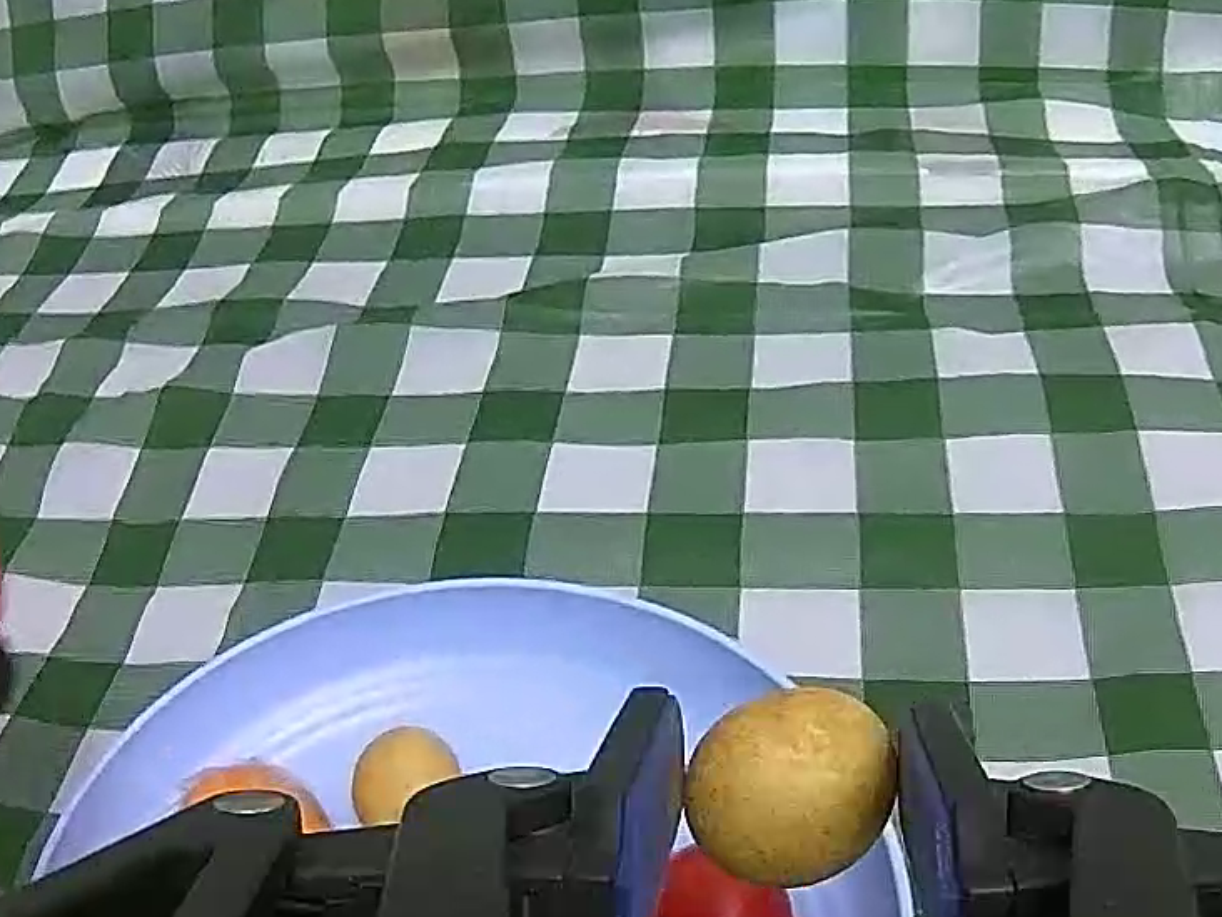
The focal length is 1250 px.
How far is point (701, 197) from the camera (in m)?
0.512
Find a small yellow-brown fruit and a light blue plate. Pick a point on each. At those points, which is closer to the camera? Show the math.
Small yellow-brown fruit: pixel (788, 792), depth ≈ 13.5 cm
Light blue plate: pixel (520, 672), depth ≈ 31.9 cm
Depths: 13.5 < 31.9
Closer: small yellow-brown fruit
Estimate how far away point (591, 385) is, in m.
0.425
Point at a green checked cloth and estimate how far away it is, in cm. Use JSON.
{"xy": [1159, 39], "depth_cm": 57.0}
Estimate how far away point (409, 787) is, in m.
0.273
